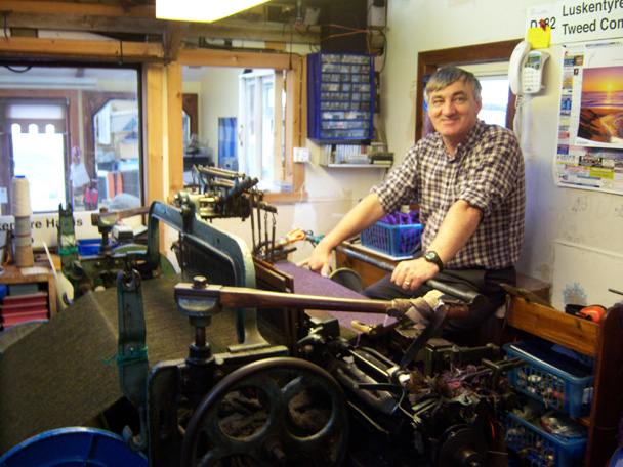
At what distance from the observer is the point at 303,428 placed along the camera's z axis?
149 centimetres

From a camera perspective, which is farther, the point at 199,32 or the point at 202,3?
the point at 199,32

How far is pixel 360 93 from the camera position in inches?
175

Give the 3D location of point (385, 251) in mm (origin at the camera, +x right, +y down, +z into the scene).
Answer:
(479, 116, 3797)

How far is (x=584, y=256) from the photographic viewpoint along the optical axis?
3.03 meters

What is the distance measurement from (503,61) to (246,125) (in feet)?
8.66

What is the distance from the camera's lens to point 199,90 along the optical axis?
23.7 feet

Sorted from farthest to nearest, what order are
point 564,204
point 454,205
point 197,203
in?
point 564,204 → point 454,205 → point 197,203

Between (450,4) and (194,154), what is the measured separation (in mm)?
3701

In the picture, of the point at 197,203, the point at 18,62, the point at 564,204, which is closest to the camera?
the point at 197,203

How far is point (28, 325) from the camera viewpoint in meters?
3.01

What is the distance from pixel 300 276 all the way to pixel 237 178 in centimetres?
149

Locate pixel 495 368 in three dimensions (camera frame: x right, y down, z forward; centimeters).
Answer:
(49, 36, 158)

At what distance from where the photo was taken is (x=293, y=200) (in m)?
4.57

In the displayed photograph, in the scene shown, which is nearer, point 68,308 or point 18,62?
point 68,308

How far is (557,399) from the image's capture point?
2.48 meters

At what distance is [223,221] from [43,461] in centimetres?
288

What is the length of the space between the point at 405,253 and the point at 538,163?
970mm

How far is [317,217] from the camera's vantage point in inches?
185

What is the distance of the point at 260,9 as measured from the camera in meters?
4.20

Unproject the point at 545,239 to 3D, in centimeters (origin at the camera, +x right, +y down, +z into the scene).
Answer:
(129, 3, 325)

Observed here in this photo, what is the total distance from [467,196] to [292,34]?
2471 mm

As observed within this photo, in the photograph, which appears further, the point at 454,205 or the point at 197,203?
the point at 454,205
